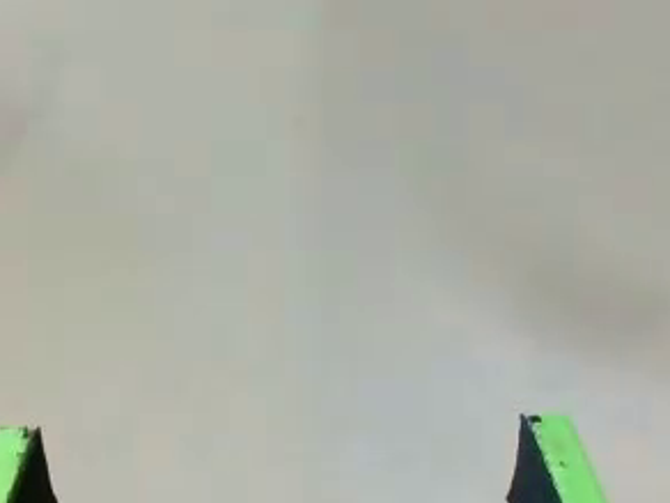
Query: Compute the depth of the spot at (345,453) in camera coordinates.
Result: 11.9 in
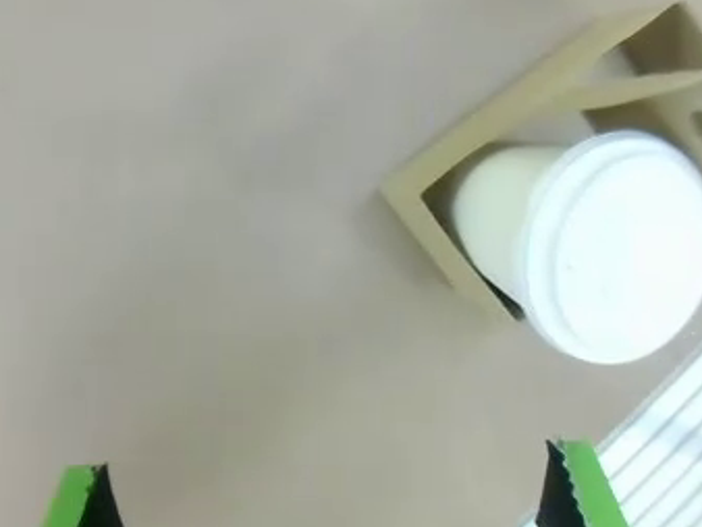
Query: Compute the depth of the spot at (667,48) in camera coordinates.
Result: 15.9 in
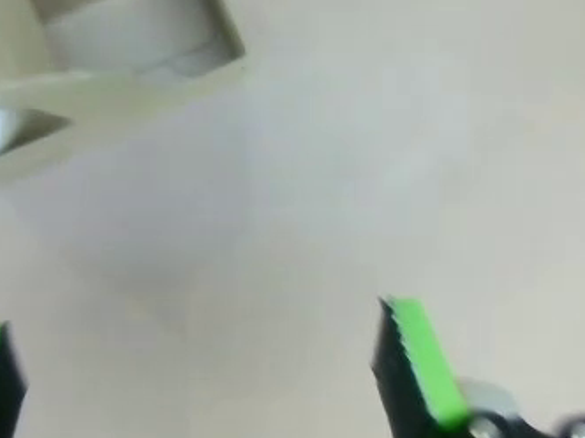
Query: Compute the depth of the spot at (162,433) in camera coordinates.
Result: 15.7 in
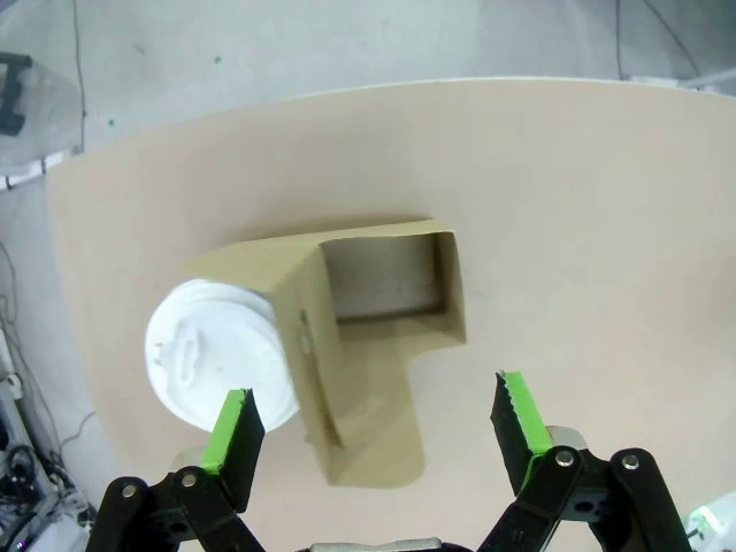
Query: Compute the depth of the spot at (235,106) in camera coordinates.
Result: 44.1 in
